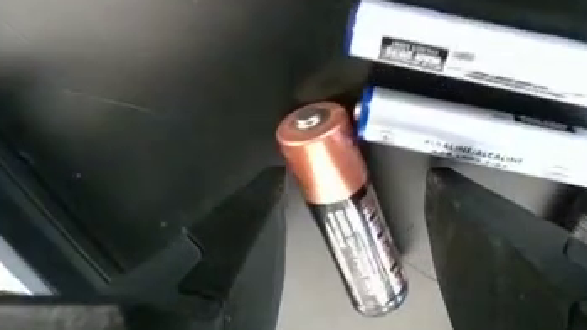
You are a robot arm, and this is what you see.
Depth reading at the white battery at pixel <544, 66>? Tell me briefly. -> Roughly 9.5 centimetres from the viewpoint.
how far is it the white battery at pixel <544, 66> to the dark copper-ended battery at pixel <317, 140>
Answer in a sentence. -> It comes to 4.2 centimetres.
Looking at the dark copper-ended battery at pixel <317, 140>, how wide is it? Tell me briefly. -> Somewhere near 1.2 centimetres.
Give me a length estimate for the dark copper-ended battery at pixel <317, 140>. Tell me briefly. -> Estimated 4.8 centimetres.
